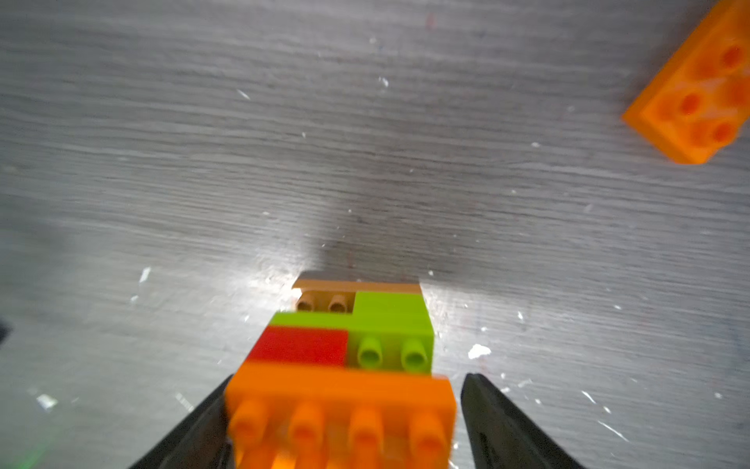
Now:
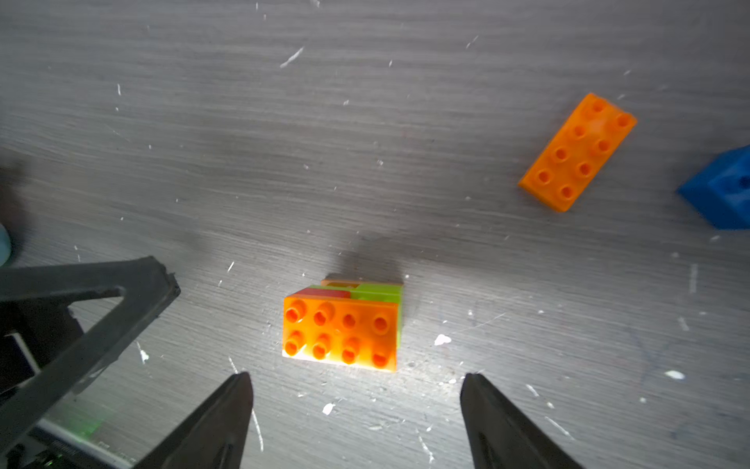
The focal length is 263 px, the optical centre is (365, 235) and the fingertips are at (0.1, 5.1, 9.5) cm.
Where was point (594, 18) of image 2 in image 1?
out of view
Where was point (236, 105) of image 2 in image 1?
out of view
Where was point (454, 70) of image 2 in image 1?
out of view
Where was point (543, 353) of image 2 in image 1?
[610, 356]
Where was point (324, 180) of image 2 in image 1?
[281, 121]
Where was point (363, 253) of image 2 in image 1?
[362, 244]
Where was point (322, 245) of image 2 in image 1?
[292, 235]
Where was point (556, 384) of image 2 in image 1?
[619, 388]
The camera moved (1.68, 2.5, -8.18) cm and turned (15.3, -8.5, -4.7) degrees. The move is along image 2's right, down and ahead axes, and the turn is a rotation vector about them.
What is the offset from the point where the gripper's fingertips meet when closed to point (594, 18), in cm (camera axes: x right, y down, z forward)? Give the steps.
Same point in image 1: out of view, so can't triangulate
Depth: about 16.7 cm
Right of the camera: about 14.6 cm
Down from the camera: about -12.9 cm
From the fingertips = (right, down, depth) - fingertips = (14.6, -12.9, 16.7) - (0.1, 5.1, 9.5) = (14.5, -18.0, 7.2) cm
Between the fingers? no
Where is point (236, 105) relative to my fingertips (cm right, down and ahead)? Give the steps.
Same point in image 1: out of view, so can't triangulate
Depth: about 23.2 cm
Right of the camera: about -11.4 cm
Down from the camera: about -10.7 cm
From the fingertips = (right, down, depth) - fingertips = (-11.4, -10.7, 23.2) - (0.1, 5.1, 9.5) = (-11.5, -15.8, 13.7) cm
Between the fingers? no
